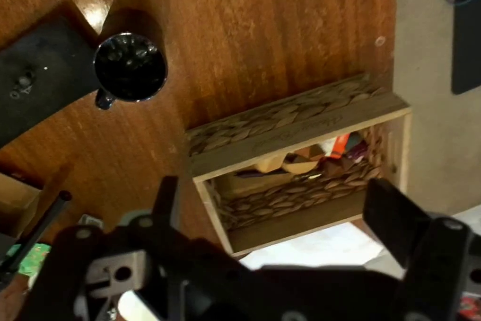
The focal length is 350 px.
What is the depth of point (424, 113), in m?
1.740
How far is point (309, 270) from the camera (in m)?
0.096
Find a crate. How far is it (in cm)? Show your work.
Pixel: (348, 106)
Opposite edges: (200, 196), (409, 130)
Span in pixels = √((409 − 200)² + (196 − 130)²) = 219 px
Actual span ≈ 30.7 cm
Distance from the camera = focal length × actual span / span in pixels = 350 × 30.7 / 219 = 49.1 cm
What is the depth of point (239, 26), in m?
0.468
